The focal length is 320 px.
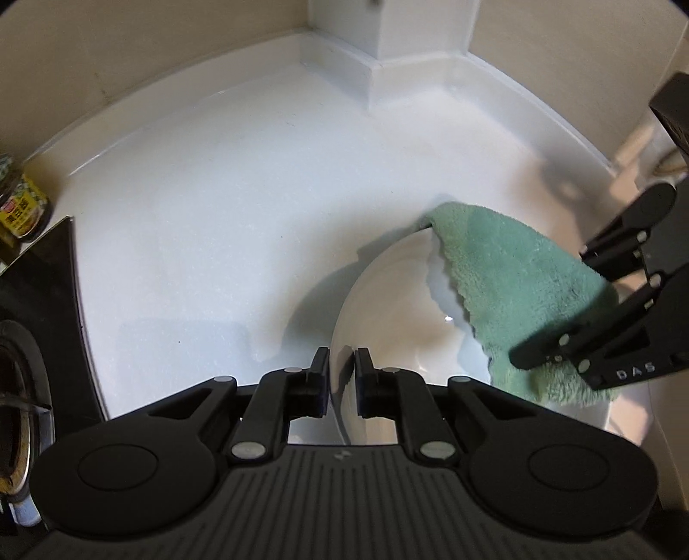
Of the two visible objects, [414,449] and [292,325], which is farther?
[292,325]

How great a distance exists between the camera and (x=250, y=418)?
0.07m

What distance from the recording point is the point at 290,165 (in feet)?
1.00

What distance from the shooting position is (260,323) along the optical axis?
0.23 metres

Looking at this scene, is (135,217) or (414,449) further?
(135,217)

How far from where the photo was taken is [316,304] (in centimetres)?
24.5

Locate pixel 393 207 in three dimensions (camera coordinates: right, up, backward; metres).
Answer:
(0.045, 0.075, -0.292)

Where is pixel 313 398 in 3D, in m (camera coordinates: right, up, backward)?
(-0.010, -0.036, -0.100)

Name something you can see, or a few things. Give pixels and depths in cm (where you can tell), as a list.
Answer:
- white bowl (401, 310)
- labelled jar (21, 207)
- cloth (513, 280)
- white counter (241, 207): 27.8 cm

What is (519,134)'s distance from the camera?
1.222ft

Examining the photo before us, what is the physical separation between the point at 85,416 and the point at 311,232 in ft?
0.82

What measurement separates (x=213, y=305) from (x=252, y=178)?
0.442 ft

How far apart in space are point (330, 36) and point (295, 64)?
0.09 meters

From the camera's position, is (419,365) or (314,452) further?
(419,365)

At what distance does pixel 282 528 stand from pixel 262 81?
1.634 feet

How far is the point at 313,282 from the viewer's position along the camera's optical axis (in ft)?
0.82

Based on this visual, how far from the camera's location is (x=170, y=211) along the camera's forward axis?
0.27m

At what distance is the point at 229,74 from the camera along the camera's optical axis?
1.192ft
